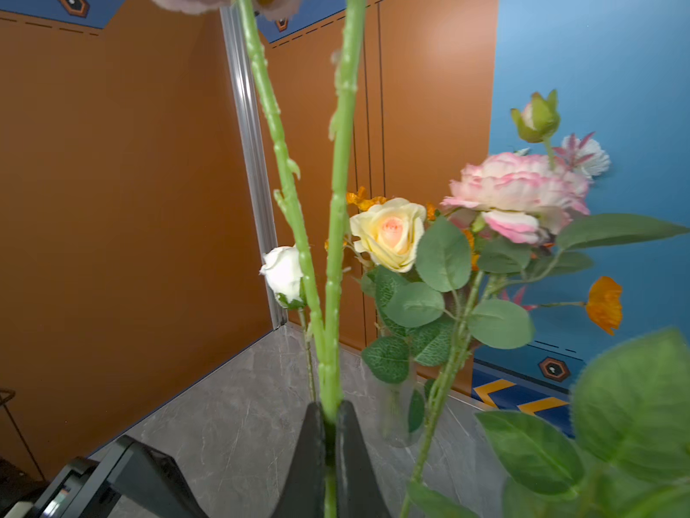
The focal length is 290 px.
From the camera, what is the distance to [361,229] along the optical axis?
0.292m

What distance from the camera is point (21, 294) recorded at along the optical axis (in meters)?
0.500

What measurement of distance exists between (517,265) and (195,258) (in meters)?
0.758

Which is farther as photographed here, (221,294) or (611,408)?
(221,294)

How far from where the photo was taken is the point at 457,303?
207 millimetres

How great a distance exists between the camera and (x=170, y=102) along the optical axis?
2.132 ft

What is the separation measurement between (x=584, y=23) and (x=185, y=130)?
76.9 cm

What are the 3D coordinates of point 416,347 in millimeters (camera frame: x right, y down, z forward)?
(53, 62, 223)

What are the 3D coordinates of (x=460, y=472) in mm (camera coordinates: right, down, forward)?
(194, 337, 514)

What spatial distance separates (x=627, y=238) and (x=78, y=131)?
0.794 meters

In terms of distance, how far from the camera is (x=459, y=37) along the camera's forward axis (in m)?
0.480

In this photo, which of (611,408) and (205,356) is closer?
(611,408)

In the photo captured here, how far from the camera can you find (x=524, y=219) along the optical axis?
0.178 metres

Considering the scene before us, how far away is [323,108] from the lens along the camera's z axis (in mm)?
671

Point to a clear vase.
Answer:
(393, 417)

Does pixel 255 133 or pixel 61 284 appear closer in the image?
pixel 61 284

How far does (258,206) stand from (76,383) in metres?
0.569

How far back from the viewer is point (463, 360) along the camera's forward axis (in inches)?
8.43
